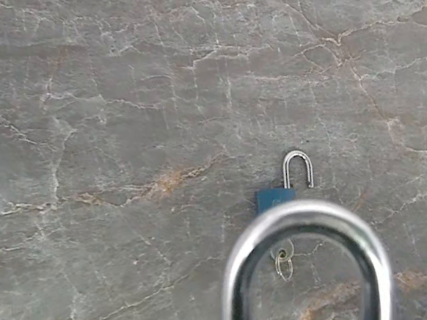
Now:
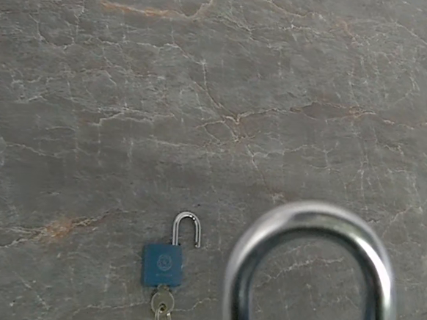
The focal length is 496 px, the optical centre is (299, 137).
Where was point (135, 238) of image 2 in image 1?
[245, 184]
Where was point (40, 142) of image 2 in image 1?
[137, 95]
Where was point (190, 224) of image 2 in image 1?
[300, 163]
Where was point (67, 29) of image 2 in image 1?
out of view
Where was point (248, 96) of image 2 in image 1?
[348, 11]
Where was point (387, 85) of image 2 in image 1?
out of view
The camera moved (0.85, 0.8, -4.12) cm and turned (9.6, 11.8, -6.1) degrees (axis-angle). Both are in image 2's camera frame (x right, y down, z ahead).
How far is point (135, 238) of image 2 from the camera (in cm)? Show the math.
Same point in image 1: (245, 184)
Lens distortion: small, but non-square pixels can throw off triangulation
Estimated depth ≈ 33.0 cm
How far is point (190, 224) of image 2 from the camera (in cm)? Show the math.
Same point in image 1: (300, 163)
Lens distortion: small, but non-square pixels can throw off triangulation
Estimated depth ≈ 35.3 cm
